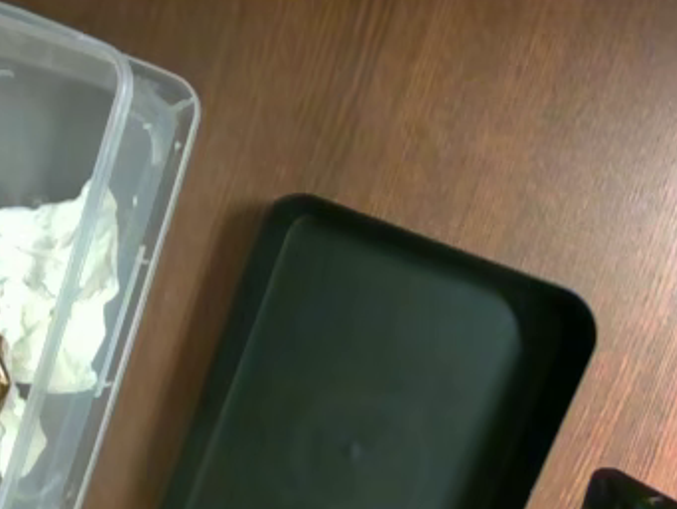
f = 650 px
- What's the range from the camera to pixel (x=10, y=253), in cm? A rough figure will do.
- 40 cm
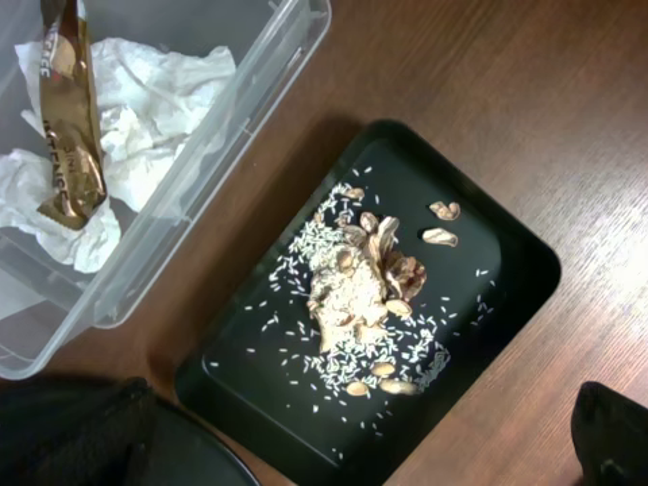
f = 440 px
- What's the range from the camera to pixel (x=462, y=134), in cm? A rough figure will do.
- 34 cm
